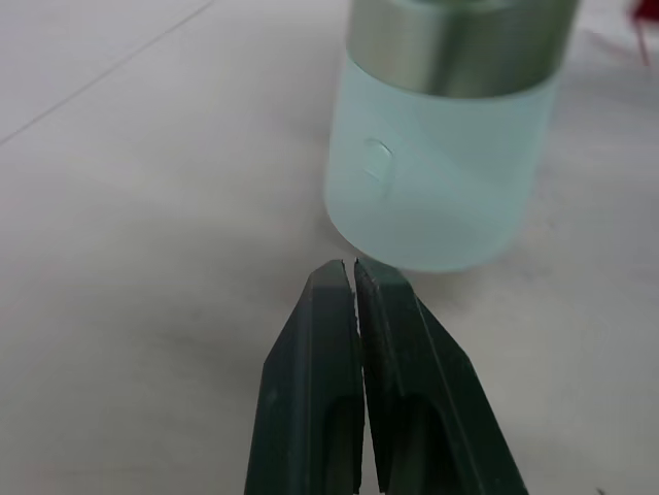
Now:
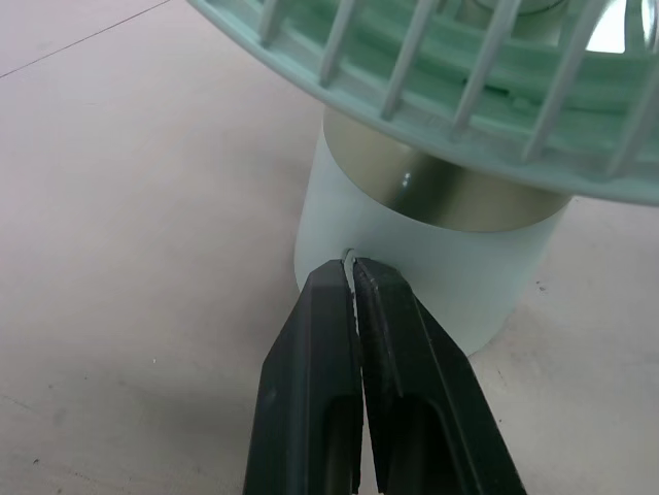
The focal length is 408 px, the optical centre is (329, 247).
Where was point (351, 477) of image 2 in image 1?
on the gripper
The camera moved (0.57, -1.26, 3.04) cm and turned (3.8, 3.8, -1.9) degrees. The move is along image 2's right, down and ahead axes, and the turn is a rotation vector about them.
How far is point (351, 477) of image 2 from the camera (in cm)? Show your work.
Match in image 1: it moves with the camera, so can't triangulate
Depth by eye ≈ 6.2 cm
